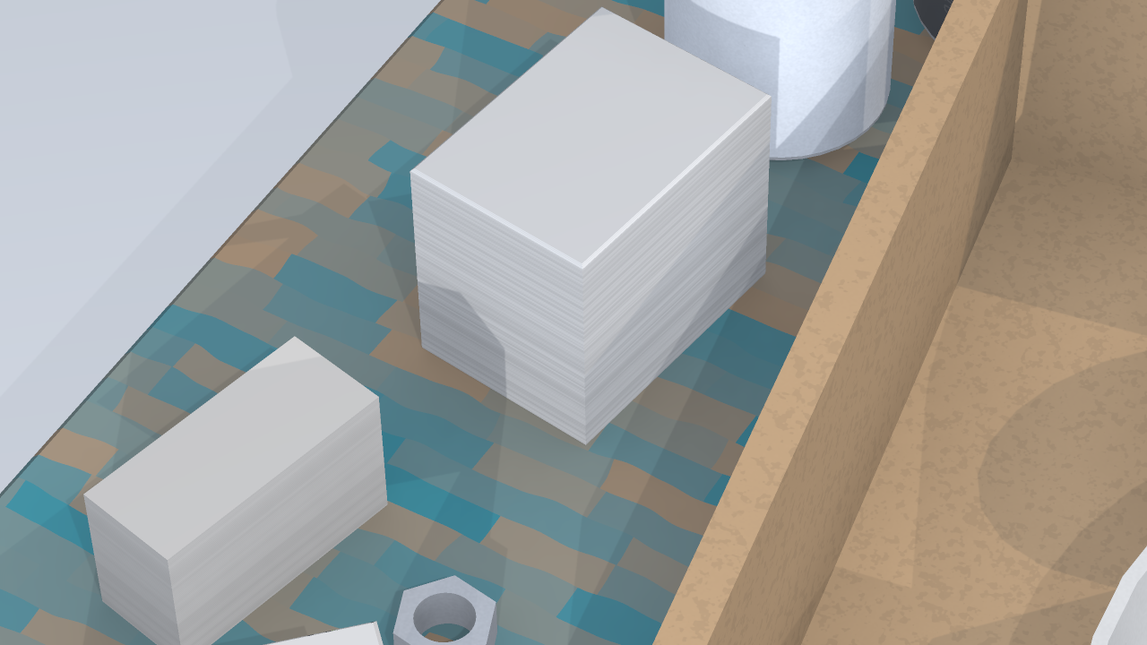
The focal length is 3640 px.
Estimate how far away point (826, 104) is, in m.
0.827
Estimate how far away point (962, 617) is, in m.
0.748
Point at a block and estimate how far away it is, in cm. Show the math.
Pixel: (238, 498)
Opposite edges: (104, 601), (377, 396)
Span in pixels = sqrt((377 - 104)**2 + (601 - 396)**2) = 341 px
Physical span ~ 7.1 cm
Distance = focal length * physical span / span in pixels = 3640 * 7.1 / 341 = 75.8 cm
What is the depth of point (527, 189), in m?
0.759
